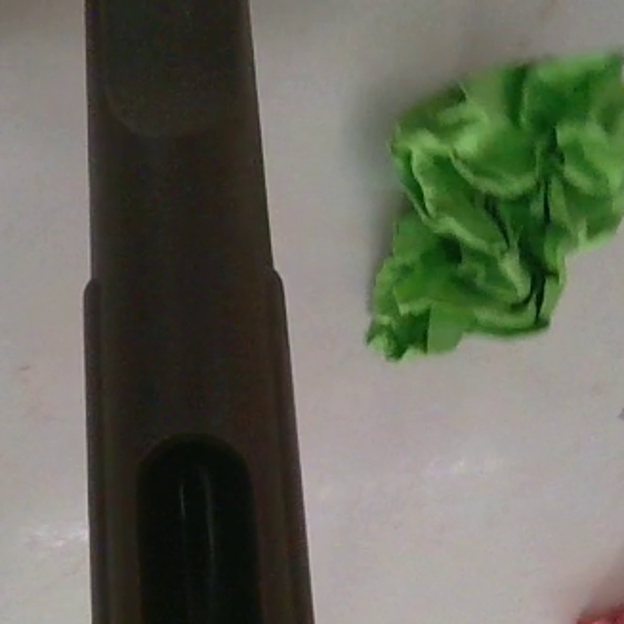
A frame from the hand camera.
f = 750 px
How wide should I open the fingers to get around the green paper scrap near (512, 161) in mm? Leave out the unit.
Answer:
46
